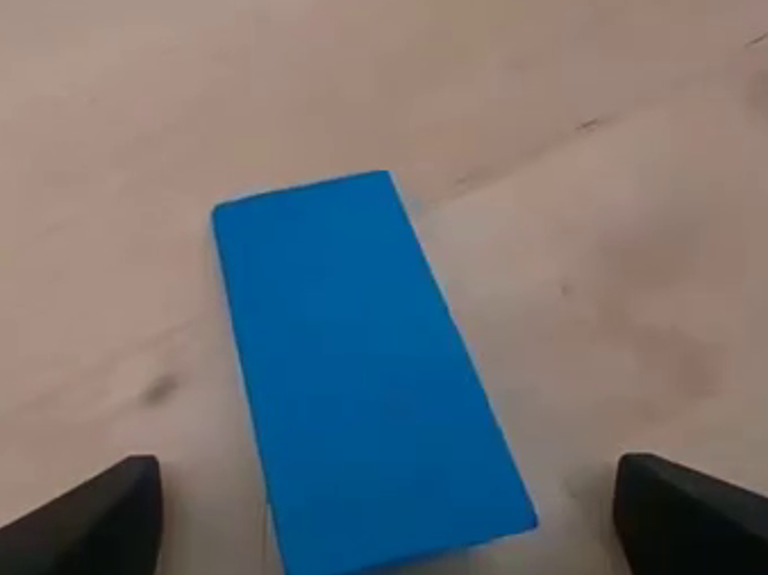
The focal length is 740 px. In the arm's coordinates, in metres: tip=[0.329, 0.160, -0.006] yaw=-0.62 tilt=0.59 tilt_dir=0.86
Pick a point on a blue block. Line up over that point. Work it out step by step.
Blue block: at (360, 373)
Going straight down, the gripper lands at: (381, 498)
Error right in the image ~ -0.005 m
Error up in the image ~ 0.015 m
Image right, in the arm's axes = (cos(yaw), sin(yaw)) = (cos(-0.62), sin(-0.62)) = (0.814, -0.581)
Image up, in the arm's axes = (-sin(yaw), cos(yaw)) = (0.581, 0.814)
Move = error right * image right + error up * image up = -0.005 * (0.814, -0.581) + 0.015 * (0.581, 0.814) = (0.005, 0.015) m
Goal = tip + move = (0.329, 0.160) + (0.005, 0.015) = (0.334, 0.175) m
Distance to move = sqrt(0.005**2 + 0.015**2) = 0.016 m
Lined up already (within 0.02 m)? 0.016 < 0.02, so yes
